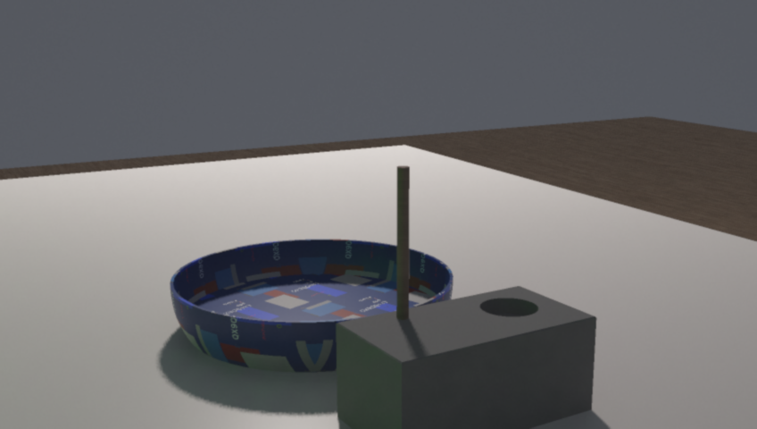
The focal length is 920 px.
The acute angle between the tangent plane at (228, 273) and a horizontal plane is 75°.
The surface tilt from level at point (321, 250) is 85°.
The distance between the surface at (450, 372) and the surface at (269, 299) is 17.9 centimeters.
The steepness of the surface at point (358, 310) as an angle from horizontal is 0°.
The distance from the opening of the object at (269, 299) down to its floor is 2.0 centimeters.
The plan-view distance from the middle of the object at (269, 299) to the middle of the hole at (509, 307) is 12.5 centimeters.
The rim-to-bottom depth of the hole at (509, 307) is 0.7 centimeters.
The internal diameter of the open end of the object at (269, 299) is 13.8 centimeters.
